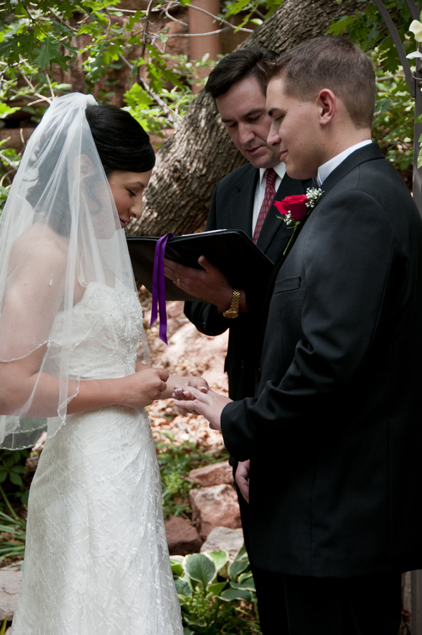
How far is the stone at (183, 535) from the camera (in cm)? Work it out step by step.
Opposite edges: (182, 517), (182, 555)
Actual size ≈ 26.5 cm
Apparent size = 555 - 517 = 38 px
Focal length ≈ 550 px
Distance = focal length * actual size / apparent size = 550 * 26.5 / 38 = 383.6 cm
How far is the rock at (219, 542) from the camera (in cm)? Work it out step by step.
Opposite edges: (203, 543), (243, 543)
Actual size ≈ 27.0 cm
Apparent size = 243 - 203 = 40 px
Distance = focal length * actual size / apparent size = 550 * 27.0 / 40 = 371.2 cm
